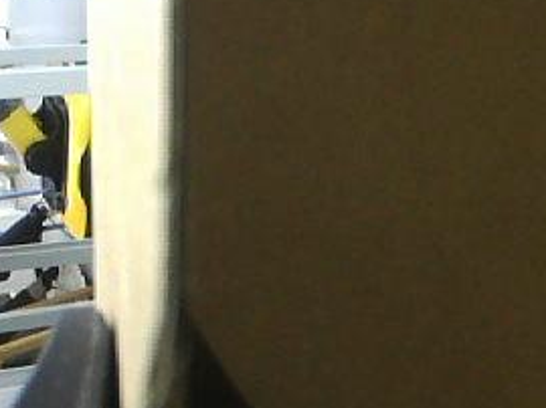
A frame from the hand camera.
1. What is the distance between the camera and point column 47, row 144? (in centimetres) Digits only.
390.9
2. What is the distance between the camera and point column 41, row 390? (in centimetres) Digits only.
9.3
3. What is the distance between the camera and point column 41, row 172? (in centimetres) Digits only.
399.4
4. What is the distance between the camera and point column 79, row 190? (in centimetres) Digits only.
371.7
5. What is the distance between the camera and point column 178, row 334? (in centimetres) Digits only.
9.7
